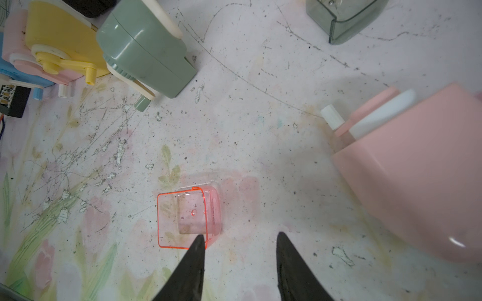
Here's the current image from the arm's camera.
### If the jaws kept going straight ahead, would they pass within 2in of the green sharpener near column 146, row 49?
no

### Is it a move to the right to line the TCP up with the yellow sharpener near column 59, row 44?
no

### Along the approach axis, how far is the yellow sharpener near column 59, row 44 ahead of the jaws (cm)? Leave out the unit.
18.4

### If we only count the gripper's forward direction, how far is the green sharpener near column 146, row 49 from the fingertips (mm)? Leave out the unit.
118

